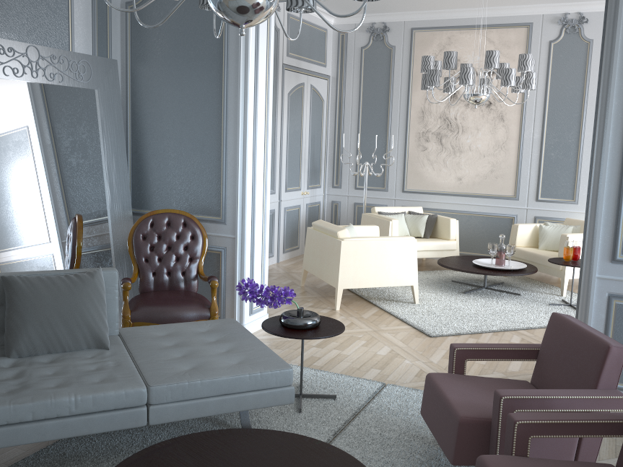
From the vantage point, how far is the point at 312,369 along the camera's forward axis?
3.64m

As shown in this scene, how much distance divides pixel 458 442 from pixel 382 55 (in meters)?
5.80

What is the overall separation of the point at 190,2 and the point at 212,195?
125 centimetres

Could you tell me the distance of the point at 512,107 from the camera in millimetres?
6808

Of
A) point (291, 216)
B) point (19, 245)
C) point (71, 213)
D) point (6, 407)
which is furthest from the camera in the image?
point (291, 216)

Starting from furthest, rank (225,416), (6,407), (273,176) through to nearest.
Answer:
(273,176) > (225,416) > (6,407)

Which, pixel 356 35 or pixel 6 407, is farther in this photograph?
pixel 356 35

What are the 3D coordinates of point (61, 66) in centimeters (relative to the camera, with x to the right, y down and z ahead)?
(-150, -100, 384)

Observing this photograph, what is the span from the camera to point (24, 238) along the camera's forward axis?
359 cm

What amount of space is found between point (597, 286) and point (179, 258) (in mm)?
2440

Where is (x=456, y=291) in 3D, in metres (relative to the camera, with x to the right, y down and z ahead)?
(1.29, 0.52, 5.72)

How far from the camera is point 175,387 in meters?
2.43

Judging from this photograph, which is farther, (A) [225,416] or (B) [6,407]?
(A) [225,416]

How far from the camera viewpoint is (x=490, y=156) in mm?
6959

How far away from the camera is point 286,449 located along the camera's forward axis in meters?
2.21

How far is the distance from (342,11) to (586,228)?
15.3 ft

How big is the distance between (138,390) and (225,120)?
216 centimetres

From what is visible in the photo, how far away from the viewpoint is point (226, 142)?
4.10 meters

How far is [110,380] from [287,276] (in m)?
3.74

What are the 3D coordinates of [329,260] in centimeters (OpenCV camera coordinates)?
(14, 22, 515)

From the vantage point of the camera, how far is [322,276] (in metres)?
5.28

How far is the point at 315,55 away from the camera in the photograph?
282 inches

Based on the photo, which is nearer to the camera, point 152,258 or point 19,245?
point 19,245
